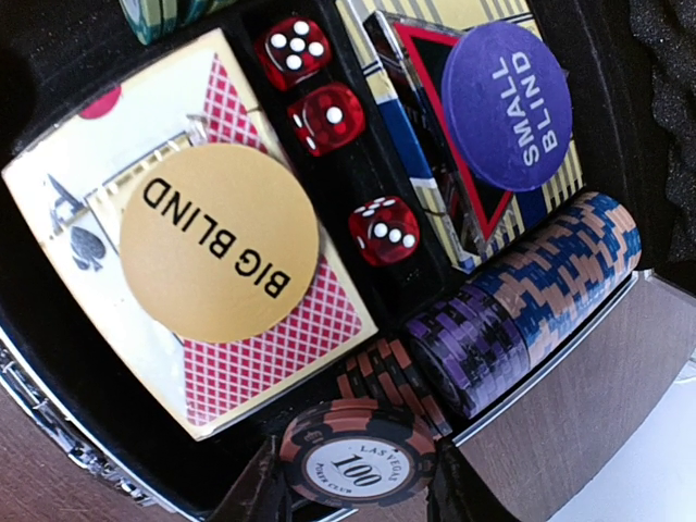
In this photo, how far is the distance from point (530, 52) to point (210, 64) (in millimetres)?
82

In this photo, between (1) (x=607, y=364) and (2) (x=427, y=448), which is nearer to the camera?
(2) (x=427, y=448)

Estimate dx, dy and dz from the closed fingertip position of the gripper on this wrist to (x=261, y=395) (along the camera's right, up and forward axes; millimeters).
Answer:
(-27, 16, 4)

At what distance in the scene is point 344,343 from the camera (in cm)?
10.1

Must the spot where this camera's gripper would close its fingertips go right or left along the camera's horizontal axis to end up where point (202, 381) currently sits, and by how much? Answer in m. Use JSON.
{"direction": "left", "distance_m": 0.042}

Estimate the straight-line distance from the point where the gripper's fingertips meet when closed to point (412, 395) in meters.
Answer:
0.023

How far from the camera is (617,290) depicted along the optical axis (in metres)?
0.132

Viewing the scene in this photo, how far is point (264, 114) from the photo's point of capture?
0.080 m

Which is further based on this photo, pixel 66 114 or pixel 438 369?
pixel 438 369

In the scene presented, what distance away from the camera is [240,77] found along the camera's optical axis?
75mm

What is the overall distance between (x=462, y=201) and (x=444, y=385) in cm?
5.2

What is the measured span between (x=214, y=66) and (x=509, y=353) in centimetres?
10.8

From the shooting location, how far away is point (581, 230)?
113mm

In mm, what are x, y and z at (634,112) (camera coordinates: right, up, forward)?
(104, 54, 102)

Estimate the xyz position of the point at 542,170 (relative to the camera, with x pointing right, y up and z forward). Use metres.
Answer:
(0.053, 0.025, 0.092)

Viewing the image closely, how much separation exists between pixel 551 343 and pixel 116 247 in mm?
126

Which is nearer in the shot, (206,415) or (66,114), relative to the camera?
(66,114)

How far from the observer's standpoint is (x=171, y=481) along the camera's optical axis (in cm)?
8.2

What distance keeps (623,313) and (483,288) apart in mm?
169

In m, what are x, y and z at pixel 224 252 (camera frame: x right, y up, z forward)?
(-0.029, 0.001, 0.080)

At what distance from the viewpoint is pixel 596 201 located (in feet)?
0.388

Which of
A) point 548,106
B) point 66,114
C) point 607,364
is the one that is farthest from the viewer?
point 607,364

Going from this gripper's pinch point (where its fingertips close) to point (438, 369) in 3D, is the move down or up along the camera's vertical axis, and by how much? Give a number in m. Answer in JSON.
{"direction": "up", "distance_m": 0.023}

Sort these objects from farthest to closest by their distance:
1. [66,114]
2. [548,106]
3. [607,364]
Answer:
[607,364] > [548,106] > [66,114]

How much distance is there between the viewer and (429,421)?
0.308ft

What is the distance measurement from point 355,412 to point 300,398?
2.09 inches

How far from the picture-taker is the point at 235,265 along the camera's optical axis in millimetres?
81
